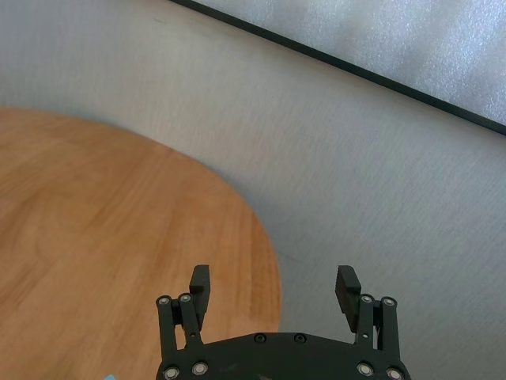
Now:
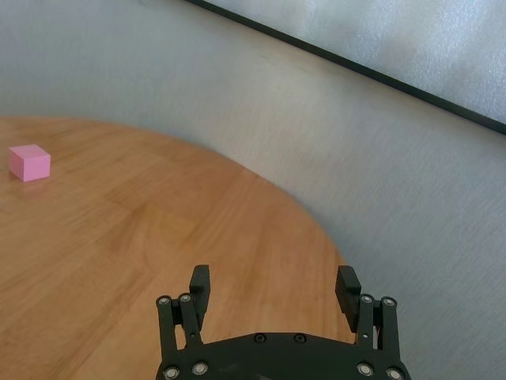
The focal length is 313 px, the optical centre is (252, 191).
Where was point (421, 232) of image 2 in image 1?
[331, 187]
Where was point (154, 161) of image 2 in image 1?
[49, 144]
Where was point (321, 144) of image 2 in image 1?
[230, 111]
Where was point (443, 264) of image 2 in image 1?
[352, 214]
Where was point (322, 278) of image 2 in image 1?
[237, 243]
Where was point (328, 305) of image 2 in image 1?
[243, 268]
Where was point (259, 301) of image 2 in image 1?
[171, 275]
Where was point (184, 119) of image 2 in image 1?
[84, 96]
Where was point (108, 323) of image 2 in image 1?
out of view
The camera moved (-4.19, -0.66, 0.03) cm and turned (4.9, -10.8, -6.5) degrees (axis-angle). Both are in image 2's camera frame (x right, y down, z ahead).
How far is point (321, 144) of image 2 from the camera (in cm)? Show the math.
Same point in image 1: (230, 111)
Lens distortion: small
Corrected for the turn = (230, 111) rotated by (-4.9, 10.8, 6.5) degrees = (297, 140)
Shift in x = 297 - 321 = -24 px
Pixels from centre = 297 - 252 = 45 px
Depth = (focal length * move right - pixels from centre * move ahead) / shift = (313 * (-4.19) - 45 * 0.03) / (-24) = (-1311.47 - 1.35) / (-24) = -1312.82 / (-24) = 54.7 cm
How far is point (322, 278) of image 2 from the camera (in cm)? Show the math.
Same point in image 1: (237, 243)
Lens distortion: small
Corrected for the turn = (237, 243) rotated by (-4.9, 10.8, 6.5) degrees = (289, 273)
Shift in x = 289 - 322 = -33 px
Pixels from centre = 289 - 252 = 37 px
Depth = (focal length * move right - pixels from centre * move ahead) / shift = (313 * (-4.19) - 37 * 0.03) / (-33) = (-1311.47 - 1.11) / (-33) = -1312.58 / (-33) = 39.8 cm
